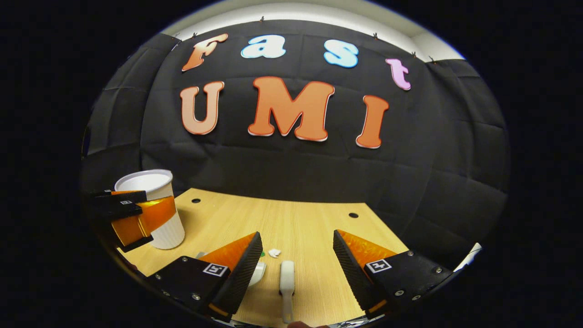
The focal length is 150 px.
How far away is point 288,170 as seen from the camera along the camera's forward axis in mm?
530

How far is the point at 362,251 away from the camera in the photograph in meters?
0.082

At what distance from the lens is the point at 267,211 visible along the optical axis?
20.96 inches

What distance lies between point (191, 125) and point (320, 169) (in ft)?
1.760

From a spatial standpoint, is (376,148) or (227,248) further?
(376,148)

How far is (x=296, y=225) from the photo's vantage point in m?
0.474

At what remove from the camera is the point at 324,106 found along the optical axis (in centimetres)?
43.6

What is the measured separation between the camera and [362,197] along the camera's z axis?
1.953ft

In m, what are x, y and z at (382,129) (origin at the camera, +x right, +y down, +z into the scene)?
(0.351, -0.168, 0.473)

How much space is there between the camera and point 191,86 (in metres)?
0.378

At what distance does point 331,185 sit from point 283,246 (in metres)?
0.320

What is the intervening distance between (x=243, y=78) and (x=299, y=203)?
0.599 metres

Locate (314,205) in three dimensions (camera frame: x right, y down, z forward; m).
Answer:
(0.096, 0.184, 0.597)

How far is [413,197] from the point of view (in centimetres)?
56.7

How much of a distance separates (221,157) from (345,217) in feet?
1.805

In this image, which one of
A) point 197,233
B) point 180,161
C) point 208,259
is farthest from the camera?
point 180,161

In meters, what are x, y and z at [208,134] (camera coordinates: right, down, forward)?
(-0.308, -0.140, 0.461)

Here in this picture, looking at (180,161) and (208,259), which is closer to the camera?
(208,259)

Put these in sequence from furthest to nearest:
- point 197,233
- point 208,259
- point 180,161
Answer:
1. point 180,161
2. point 197,233
3. point 208,259

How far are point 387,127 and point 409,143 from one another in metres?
0.160

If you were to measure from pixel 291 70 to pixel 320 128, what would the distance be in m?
0.255

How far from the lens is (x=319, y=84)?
403 mm
